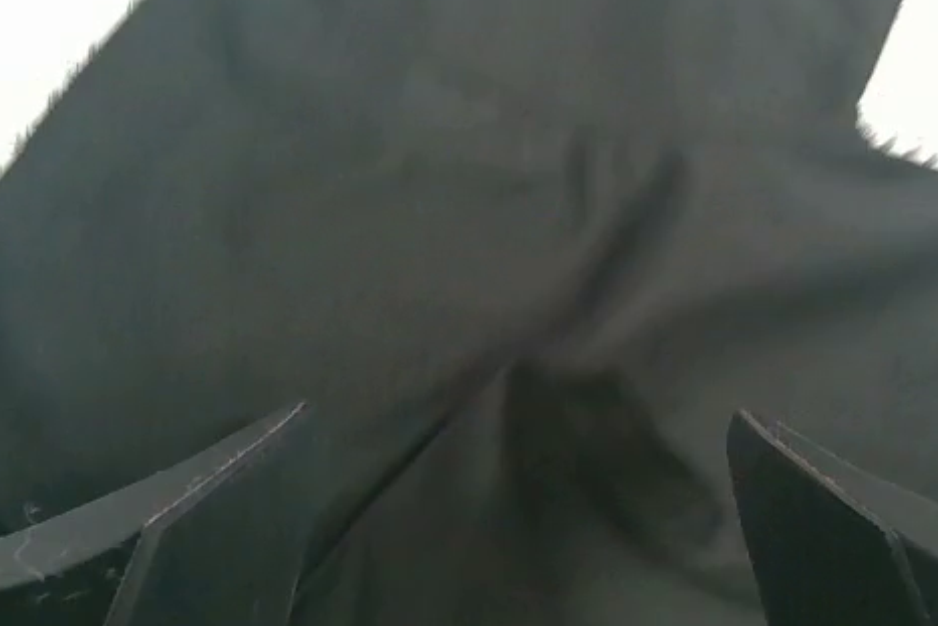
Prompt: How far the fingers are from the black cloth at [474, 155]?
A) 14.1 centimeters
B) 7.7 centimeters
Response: B

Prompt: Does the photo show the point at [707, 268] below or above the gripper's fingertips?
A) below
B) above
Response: B

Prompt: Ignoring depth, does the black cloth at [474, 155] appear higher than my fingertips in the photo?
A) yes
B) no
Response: A

